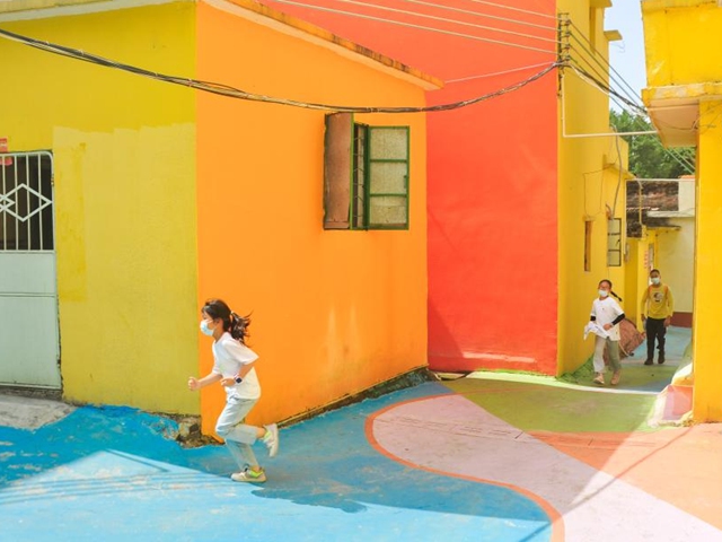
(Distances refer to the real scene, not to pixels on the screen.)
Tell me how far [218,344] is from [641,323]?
18.6 meters

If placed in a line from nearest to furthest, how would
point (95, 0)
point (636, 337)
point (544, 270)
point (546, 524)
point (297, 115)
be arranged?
1. point (546, 524)
2. point (95, 0)
3. point (297, 115)
4. point (544, 270)
5. point (636, 337)

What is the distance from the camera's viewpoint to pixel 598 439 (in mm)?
8590

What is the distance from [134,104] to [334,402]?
4096 millimetres

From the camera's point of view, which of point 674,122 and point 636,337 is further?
point 636,337

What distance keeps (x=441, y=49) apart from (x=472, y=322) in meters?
4.58

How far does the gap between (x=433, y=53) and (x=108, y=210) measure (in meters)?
7.87

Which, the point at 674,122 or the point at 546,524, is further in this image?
the point at 674,122

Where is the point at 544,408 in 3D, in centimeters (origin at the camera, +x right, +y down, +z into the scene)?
(228, 171, 1039)

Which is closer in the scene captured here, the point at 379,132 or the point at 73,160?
the point at 73,160

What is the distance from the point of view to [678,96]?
8.45 m

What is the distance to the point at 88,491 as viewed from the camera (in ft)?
20.4

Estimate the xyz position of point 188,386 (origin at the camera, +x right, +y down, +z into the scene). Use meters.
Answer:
(-1.44, 0.97, 6.97)

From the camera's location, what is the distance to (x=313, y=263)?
923 cm

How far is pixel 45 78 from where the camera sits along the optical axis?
7.81m

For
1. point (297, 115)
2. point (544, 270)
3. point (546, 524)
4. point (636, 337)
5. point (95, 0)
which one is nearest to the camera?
point (546, 524)

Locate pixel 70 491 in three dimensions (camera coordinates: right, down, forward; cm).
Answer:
(-217, 165, 621)

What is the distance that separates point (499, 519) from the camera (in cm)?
601

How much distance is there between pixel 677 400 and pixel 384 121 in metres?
4.93

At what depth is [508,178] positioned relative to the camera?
13.5 metres

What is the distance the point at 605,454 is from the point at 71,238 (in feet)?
17.9

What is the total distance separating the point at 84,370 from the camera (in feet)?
25.6

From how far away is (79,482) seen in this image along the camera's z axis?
6.40 m
